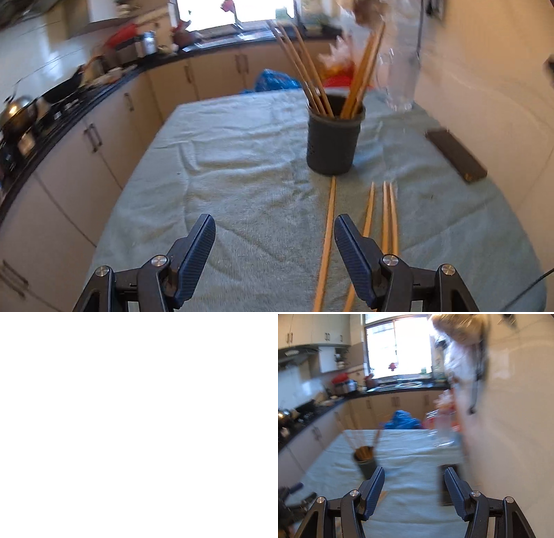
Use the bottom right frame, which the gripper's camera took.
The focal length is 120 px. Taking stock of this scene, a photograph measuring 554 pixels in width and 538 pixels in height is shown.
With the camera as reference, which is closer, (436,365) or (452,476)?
(452,476)

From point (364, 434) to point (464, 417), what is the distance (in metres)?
0.72

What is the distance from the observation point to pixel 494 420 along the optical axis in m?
0.42

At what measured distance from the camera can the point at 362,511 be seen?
2.29 inches

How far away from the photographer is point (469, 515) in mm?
56

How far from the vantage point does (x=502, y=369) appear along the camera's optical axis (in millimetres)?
315

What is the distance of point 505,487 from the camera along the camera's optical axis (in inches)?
11.24

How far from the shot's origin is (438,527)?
225mm

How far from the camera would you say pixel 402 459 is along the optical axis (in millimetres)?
471

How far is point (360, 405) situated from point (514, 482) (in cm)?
181.4

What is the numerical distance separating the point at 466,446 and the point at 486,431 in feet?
1.20

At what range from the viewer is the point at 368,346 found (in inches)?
69.32

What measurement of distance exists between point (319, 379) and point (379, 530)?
86.19 inches

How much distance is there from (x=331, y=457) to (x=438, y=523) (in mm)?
553

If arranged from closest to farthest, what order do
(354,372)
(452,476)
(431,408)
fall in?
(452,476), (431,408), (354,372)

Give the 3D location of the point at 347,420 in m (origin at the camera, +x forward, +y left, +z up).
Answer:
(1.576, 0.982, 0.095)

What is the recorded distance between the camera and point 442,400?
4.018ft

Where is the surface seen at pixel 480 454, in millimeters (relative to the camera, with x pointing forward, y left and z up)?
(558, -334, -142)

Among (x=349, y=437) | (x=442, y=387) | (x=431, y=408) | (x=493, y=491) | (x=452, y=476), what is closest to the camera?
(x=452, y=476)

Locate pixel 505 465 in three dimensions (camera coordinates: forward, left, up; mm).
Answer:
(313, -303, -122)

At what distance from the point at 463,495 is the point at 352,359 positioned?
2446 millimetres

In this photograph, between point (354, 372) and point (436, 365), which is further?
point (354, 372)

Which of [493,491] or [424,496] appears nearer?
[424,496]
